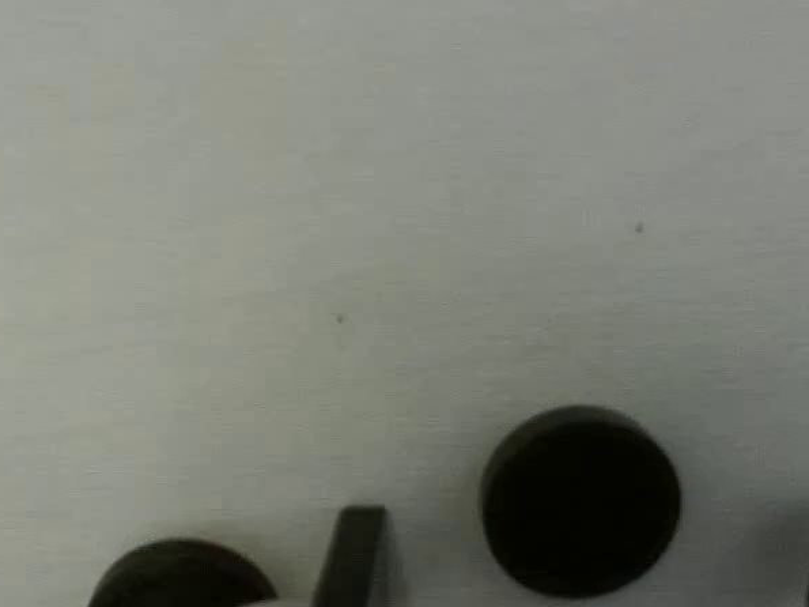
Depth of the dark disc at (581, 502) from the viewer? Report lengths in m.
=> 0.153 m
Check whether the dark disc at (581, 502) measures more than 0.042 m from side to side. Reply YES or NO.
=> NO
